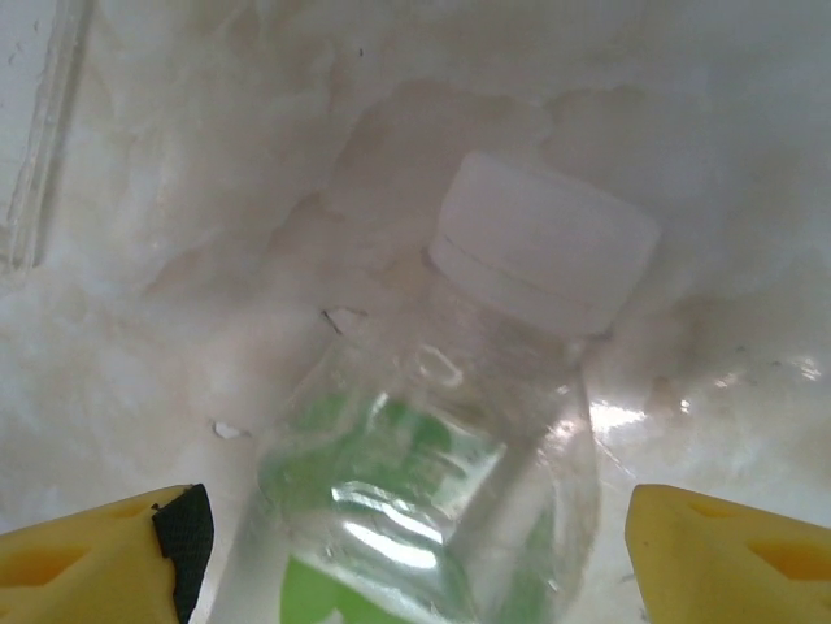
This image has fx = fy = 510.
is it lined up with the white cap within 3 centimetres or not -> no
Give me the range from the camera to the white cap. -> 11.0 centimetres
